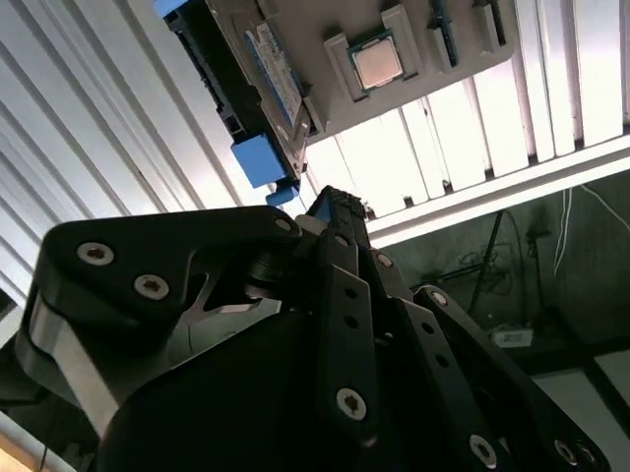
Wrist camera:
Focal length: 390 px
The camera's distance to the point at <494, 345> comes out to 0.104 m.
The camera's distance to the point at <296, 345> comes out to 0.080 m.
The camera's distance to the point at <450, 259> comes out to 1.423 m.
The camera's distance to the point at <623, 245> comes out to 1.357 m.
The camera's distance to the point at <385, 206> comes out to 0.397 m.
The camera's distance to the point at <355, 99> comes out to 0.327 m.
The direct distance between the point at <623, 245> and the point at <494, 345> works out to 1.630 m.
